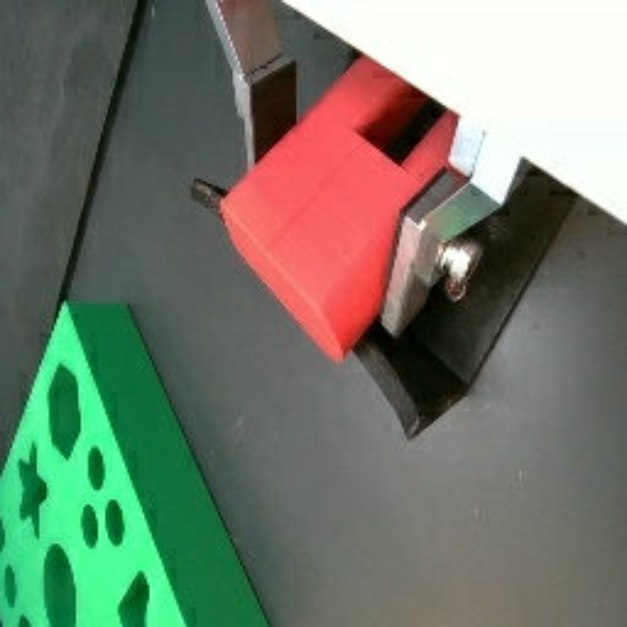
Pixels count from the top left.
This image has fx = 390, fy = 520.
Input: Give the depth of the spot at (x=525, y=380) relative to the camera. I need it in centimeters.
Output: I'd say 16cm.
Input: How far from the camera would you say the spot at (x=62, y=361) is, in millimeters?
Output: It's about 283mm away.
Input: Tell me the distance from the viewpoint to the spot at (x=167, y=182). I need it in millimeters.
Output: Maybe 295mm.
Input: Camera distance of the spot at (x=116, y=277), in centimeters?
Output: Looks like 33cm.
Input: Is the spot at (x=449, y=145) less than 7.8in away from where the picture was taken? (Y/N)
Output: Y
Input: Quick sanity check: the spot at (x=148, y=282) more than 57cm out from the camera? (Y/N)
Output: N
